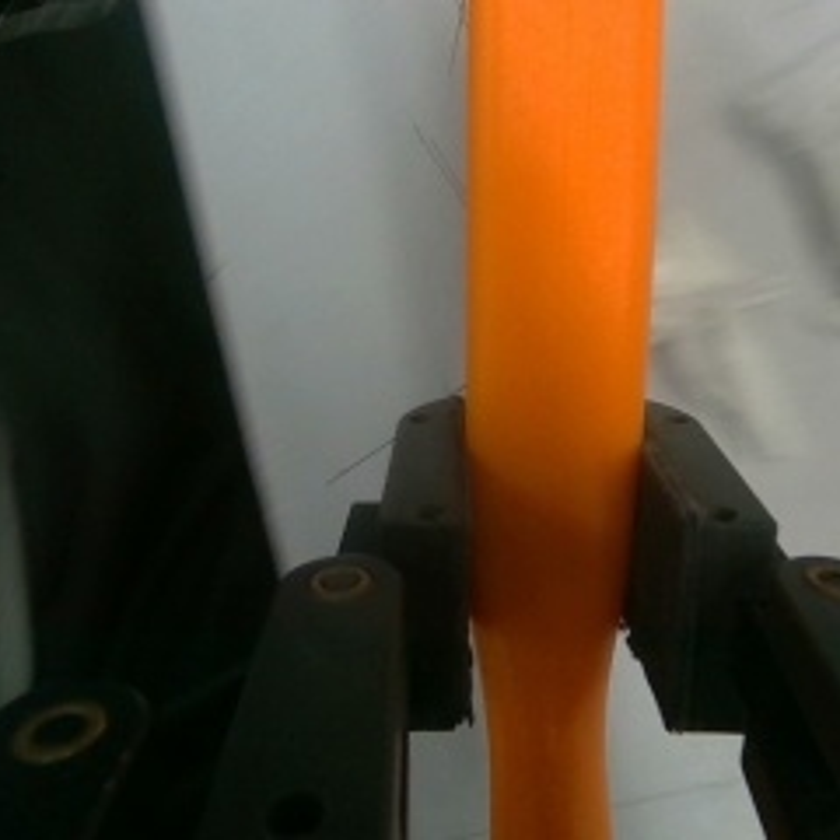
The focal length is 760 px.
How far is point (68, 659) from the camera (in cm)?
29.2
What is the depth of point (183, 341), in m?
0.289
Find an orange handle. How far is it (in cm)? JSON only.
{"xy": [565, 54], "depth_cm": 8.0}
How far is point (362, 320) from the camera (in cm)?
19.4
